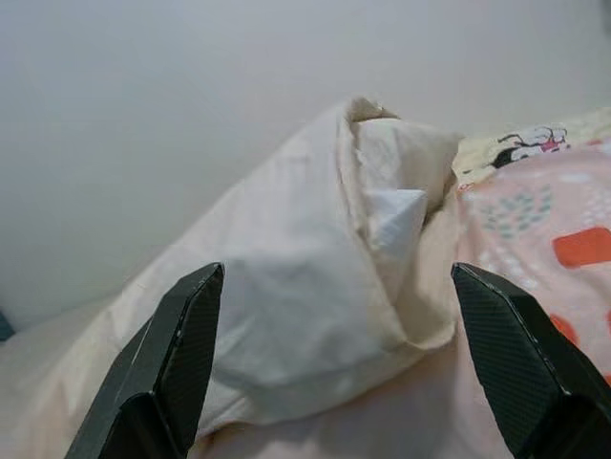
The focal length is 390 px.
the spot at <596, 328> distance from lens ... 8.6 in
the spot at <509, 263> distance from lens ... 11.2 in
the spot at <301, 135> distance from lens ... 12.6 in
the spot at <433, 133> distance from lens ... 16.1 in
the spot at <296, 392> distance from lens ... 8.9 in
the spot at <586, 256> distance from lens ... 10.2 in
